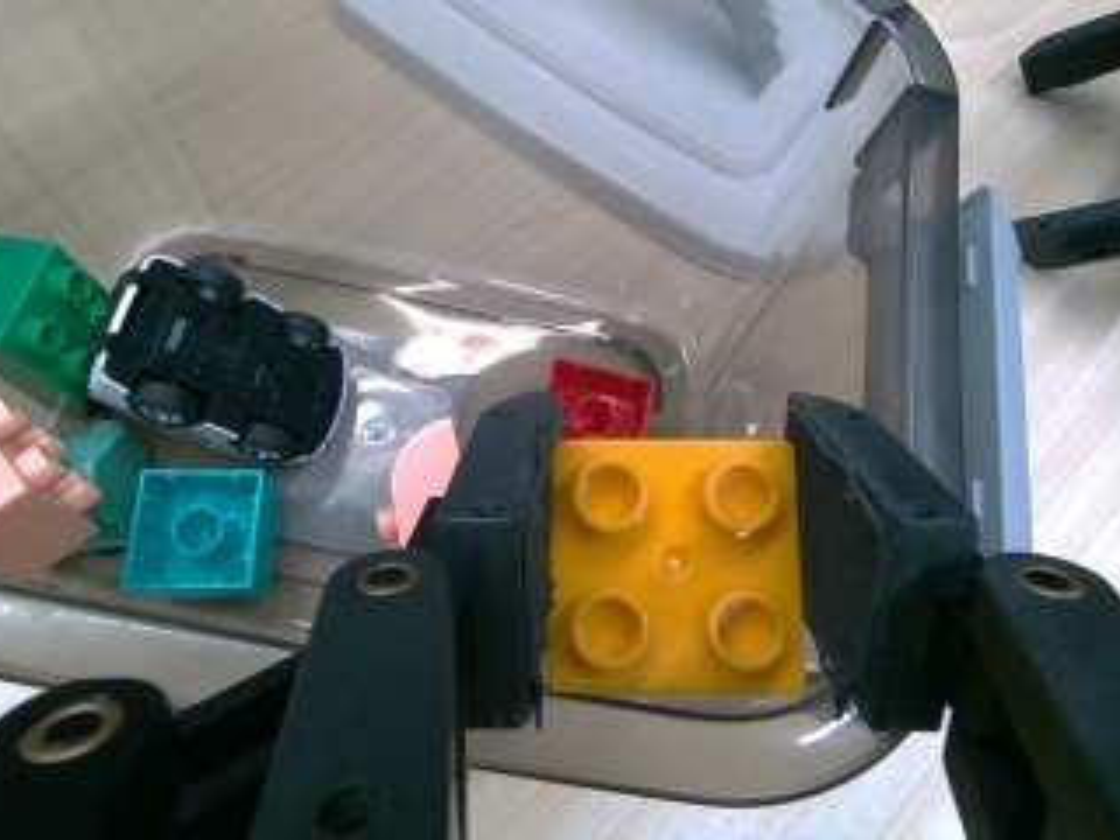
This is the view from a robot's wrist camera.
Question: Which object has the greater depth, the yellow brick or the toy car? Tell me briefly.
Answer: That's the toy car.

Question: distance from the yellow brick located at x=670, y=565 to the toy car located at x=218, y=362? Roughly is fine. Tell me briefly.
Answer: Just about 156 mm.

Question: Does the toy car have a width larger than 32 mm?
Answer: yes

